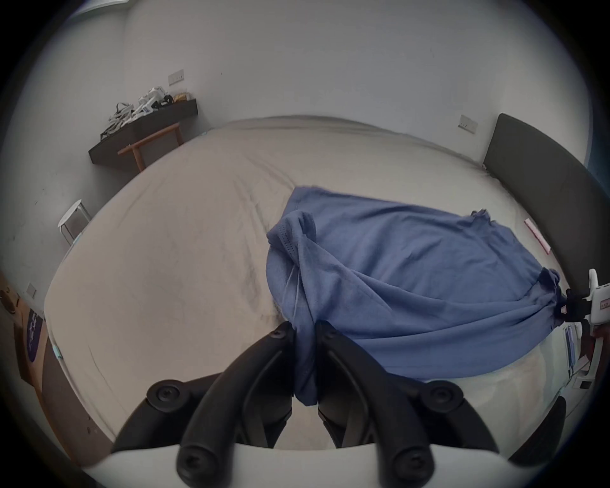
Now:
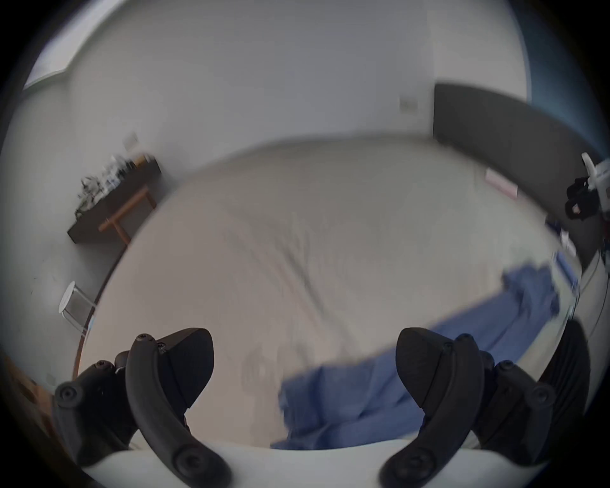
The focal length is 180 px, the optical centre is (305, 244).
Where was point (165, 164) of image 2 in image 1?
[205, 109]
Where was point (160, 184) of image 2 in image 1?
[194, 126]
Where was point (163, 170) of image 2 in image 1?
[200, 113]
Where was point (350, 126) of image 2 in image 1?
[403, 125]
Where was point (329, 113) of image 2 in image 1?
[386, 104]
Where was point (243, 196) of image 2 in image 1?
[269, 151]
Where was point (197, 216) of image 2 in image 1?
[215, 158]
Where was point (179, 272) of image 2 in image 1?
[171, 206]
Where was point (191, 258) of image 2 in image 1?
[189, 195]
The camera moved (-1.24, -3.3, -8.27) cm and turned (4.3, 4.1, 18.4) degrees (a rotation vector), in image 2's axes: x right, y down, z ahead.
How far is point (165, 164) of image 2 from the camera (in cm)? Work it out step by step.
In image 1: (205, 109)
Lens distortion: too large to triangulate
Depth by eye ≈ 106.8 cm
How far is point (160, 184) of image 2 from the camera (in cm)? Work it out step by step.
In image 1: (194, 126)
Lens distortion: too large to triangulate
Depth by eye ≈ 116.5 cm
